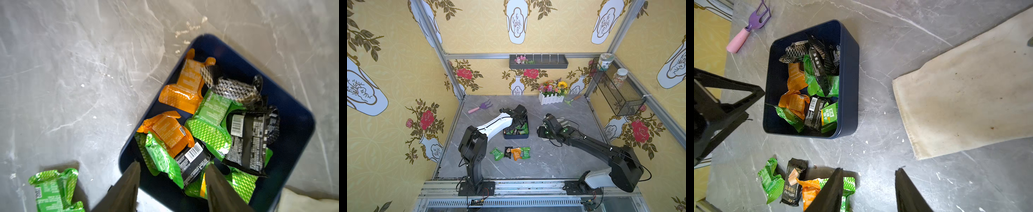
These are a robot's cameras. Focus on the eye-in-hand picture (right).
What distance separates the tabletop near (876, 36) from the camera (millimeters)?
The picture puts the tabletop near (876, 36) at a depth of 235 mm.
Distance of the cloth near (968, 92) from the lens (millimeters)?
The cloth near (968, 92) lies at roughly 166 mm from the camera.
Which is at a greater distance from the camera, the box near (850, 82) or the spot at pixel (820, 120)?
Of the two, the box near (850, 82) and the spot at pixel (820, 120), the farther is the spot at pixel (820, 120).
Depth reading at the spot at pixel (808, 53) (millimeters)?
In this image, the depth of the spot at pixel (808, 53) is roughly 211 mm.
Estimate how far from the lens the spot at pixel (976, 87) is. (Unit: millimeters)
Relative to the camera, the spot at pixel (976, 87) sits at a depth of 164 mm.
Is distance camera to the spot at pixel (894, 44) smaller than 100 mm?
No
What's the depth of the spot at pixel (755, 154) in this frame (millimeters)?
Relative to the camera, the spot at pixel (755, 154) sits at a depth of 335 mm.
